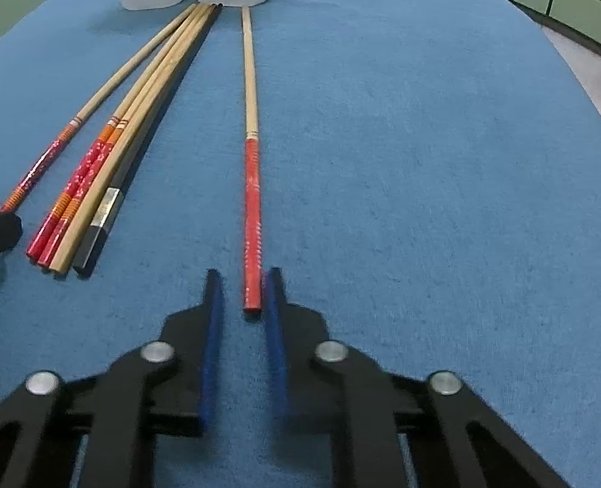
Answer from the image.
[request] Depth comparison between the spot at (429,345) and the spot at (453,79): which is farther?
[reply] The spot at (453,79) is further away.
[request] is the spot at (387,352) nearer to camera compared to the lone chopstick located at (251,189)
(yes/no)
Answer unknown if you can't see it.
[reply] yes
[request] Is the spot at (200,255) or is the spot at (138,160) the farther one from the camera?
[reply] The spot at (138,160) is further.
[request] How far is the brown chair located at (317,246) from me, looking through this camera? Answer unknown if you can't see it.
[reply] unknown
